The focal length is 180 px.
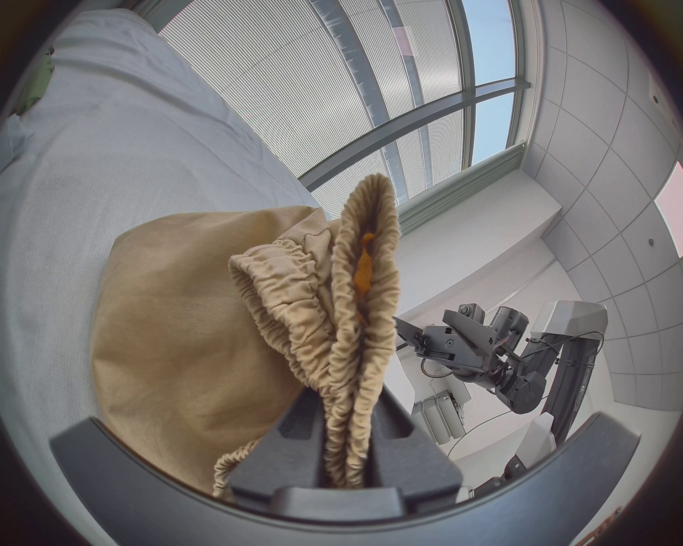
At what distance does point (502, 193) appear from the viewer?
169.6 centimetres

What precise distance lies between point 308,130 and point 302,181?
36.6 cm

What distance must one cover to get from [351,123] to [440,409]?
9.296 ft

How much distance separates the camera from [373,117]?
105.9cm

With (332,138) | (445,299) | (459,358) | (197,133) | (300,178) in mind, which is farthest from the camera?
(445,299)

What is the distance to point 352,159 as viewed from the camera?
1.19 meters

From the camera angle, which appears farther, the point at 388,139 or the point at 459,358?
the point at 388,139

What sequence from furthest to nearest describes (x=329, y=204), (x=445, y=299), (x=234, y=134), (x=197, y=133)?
(x=445, y=299), (x=329, y=204), (x=234, y=134), (x=197, y=133)

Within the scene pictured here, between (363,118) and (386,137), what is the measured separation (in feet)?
0.68

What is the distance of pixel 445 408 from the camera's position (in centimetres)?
161.4

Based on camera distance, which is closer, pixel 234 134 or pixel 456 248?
pixel 234 134

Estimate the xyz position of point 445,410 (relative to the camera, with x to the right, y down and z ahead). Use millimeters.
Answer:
(1182, 1544, 1603)

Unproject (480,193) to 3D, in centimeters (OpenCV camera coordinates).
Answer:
(168.7, -96.5, 179.7)

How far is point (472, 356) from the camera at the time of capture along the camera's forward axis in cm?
17.1

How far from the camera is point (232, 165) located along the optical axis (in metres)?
0.39

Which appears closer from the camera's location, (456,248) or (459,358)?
(459,358)

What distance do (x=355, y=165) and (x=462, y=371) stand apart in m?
1.42

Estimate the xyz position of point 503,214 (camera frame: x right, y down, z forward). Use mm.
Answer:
(1905, -692, 1667)

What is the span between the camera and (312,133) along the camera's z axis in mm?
1032

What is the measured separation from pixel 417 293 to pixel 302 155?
1638 millimetres

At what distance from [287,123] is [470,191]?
6.663 ft

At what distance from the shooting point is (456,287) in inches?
72.52

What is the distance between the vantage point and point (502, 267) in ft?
6.39
